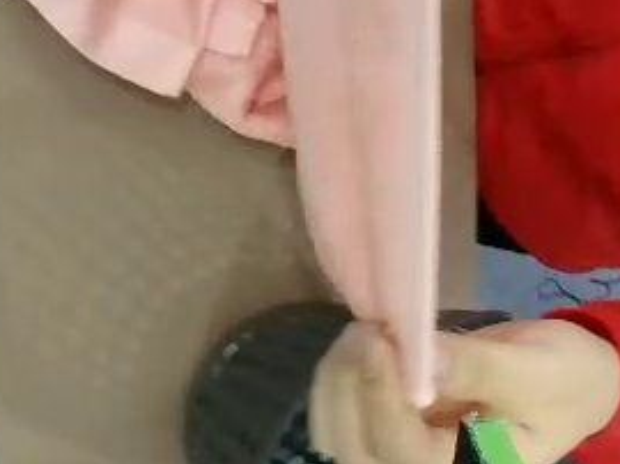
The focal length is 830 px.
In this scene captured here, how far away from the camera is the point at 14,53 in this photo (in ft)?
1.848

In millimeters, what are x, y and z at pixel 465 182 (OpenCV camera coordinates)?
(145, -45, 764)

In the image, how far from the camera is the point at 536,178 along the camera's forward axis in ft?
2.435

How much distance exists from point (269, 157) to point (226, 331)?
145 mm

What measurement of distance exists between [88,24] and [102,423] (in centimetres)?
30.3

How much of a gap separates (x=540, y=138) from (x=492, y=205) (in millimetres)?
130

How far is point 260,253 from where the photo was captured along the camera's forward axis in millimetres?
669

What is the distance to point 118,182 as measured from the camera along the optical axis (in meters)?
0.609

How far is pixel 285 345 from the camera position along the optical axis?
0.553 m

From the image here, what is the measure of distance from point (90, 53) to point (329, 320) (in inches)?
9.87

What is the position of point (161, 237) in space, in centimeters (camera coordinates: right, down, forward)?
(-11.3, 0.4, 62.8)

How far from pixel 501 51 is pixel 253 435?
17.18 inches

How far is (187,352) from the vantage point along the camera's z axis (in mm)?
646

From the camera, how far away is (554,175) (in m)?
0.720

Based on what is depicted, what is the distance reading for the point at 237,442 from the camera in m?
0.510

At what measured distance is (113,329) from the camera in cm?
61.6

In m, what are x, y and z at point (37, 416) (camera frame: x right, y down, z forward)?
(-0.204, 0.142, 0.594)
